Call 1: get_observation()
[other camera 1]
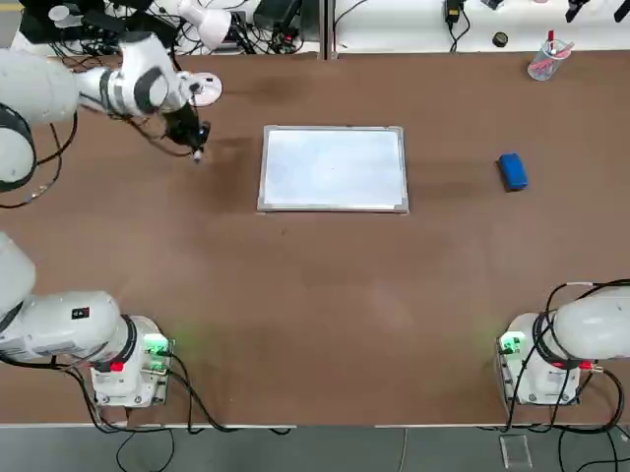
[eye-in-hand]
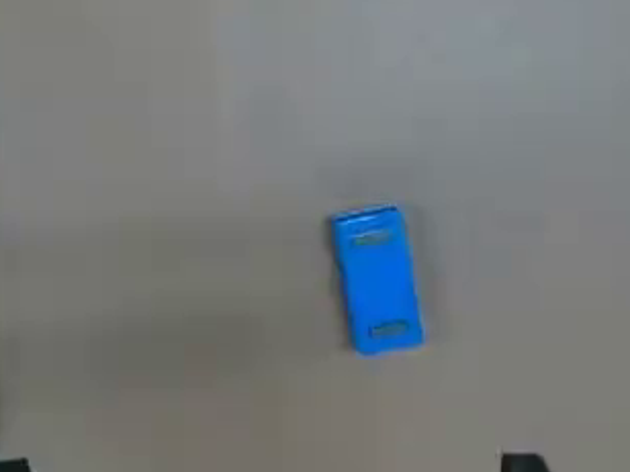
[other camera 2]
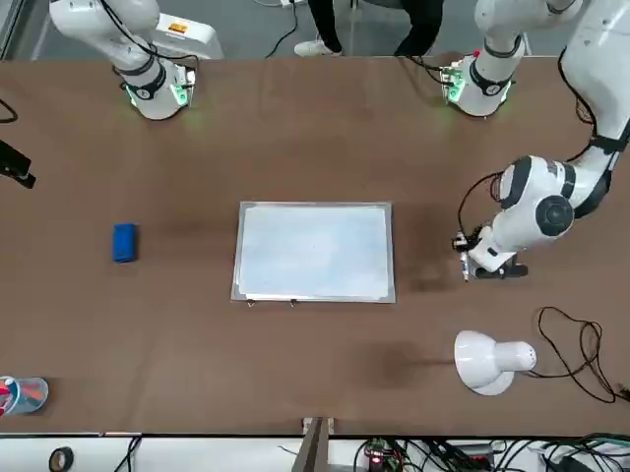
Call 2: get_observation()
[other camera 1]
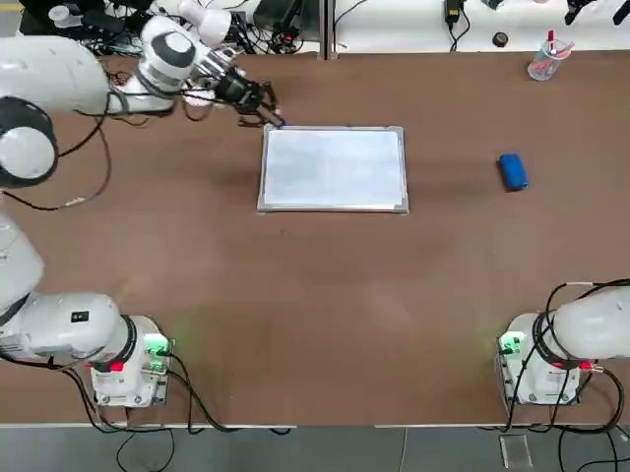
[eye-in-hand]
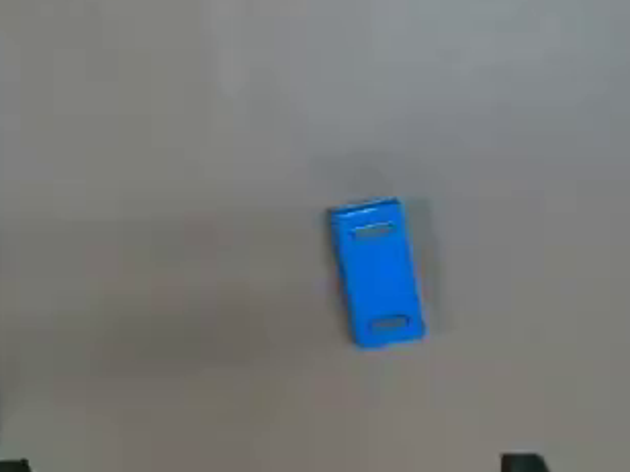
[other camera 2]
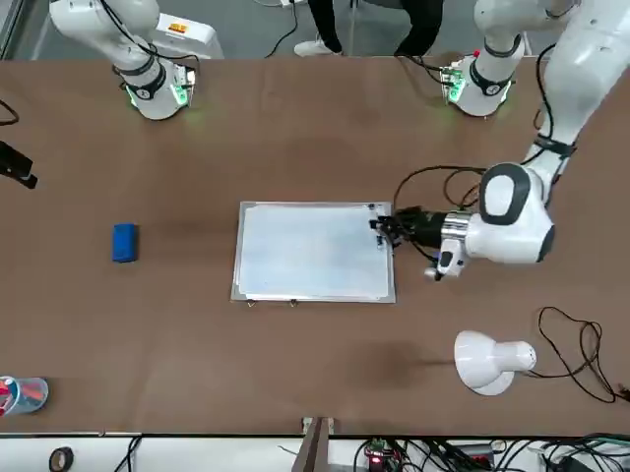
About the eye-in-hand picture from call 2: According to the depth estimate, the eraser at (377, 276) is 599 mm from the camera.
